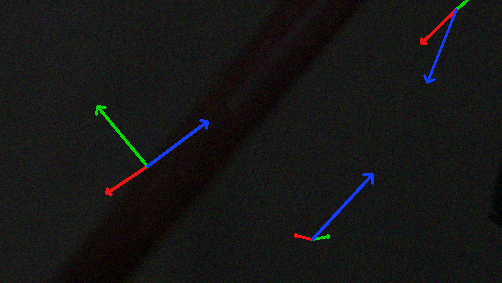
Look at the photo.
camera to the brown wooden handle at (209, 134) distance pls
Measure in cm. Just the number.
10.4
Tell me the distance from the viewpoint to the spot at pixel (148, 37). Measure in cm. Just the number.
21.6
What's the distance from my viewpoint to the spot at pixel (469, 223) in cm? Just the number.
19.1
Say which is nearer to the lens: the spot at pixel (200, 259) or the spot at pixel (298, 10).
spot at pixel (298, 10)
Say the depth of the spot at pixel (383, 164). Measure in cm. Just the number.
19.8
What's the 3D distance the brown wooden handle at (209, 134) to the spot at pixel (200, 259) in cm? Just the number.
9.2
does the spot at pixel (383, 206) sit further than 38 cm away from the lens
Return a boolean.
false
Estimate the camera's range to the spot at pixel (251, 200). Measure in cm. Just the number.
19.4
